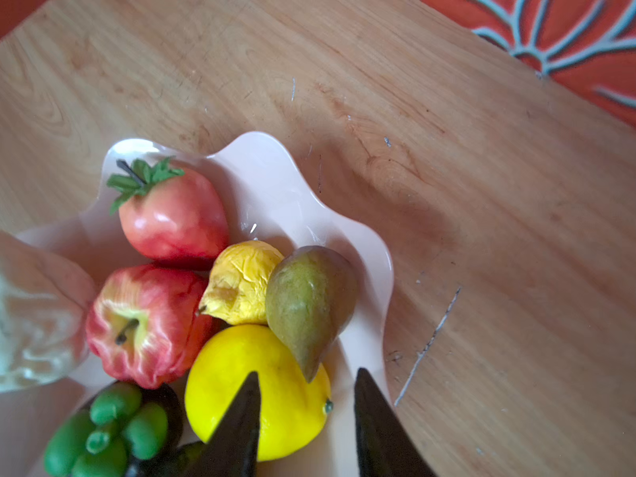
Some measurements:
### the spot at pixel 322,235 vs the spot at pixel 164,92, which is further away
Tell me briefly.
Probably the spot at pixel 164,92.

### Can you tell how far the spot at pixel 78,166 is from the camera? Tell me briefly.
I'd say 25.9cm.

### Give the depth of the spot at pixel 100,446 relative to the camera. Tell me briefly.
It's about 12.6cm away.

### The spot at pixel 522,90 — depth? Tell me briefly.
I'd estimate 23.4cm.

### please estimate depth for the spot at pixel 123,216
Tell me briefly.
Around 16.0cm.

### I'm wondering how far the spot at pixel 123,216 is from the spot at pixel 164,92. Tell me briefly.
Approximately 17.5cm.

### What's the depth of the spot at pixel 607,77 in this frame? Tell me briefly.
Looks like 21.3cm.

